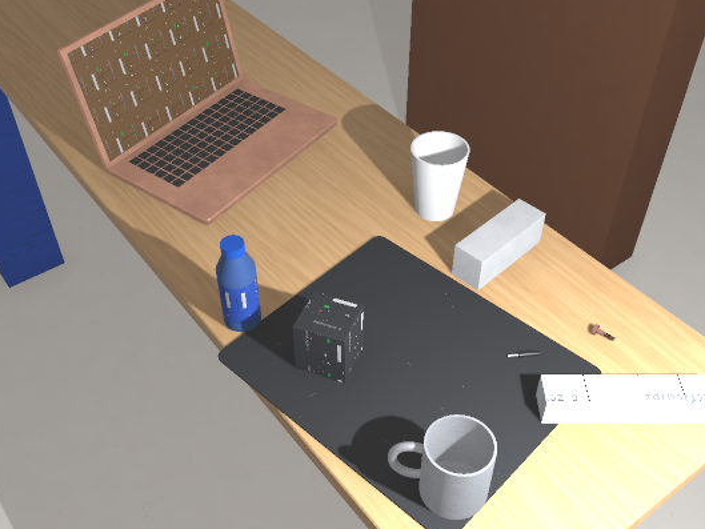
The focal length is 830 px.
[request] what depth is the block at (497, 244) at
[reply] About 1.12 m.
[request] Range to the laptop at (184, 104)?
[reply] About 1.40 m from the camera.
[request] Check whether the distance from the camera to the cup at (437, 179) exceeds 0.86 m.
[reply] Yes
[request] So how far away from us is the mug at (455, 455) in this picture?
[reply] Maybe 0.93 m.
